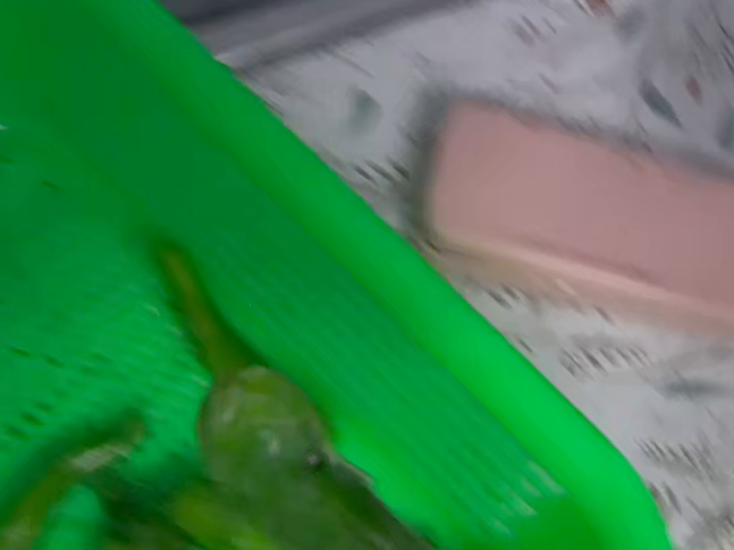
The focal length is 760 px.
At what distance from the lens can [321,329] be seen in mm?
286

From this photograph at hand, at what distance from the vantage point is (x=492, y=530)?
28.2 centimetres

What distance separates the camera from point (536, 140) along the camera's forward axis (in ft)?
1.142

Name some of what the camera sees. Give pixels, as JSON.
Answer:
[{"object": "small green peppers", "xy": [338, 527]}]

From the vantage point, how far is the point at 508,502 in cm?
26.3

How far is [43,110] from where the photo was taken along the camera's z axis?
1.143 feet

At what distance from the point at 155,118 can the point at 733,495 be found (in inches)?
11.00

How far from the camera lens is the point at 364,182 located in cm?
36.8

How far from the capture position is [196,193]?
29.7 cm

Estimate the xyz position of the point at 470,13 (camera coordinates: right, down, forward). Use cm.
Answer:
(5.7, -12.6, 41.1)

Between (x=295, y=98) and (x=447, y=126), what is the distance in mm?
78

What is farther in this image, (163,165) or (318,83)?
(318,83)

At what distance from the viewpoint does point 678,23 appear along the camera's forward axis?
0.420 meters

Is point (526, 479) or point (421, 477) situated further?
point (421, 477)

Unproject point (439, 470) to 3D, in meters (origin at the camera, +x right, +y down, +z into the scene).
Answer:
(0.029, 0.071, 0.286)

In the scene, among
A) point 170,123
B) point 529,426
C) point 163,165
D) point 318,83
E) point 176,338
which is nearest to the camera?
point 529,426

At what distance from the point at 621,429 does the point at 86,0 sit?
25.8 cm

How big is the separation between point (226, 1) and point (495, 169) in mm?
166
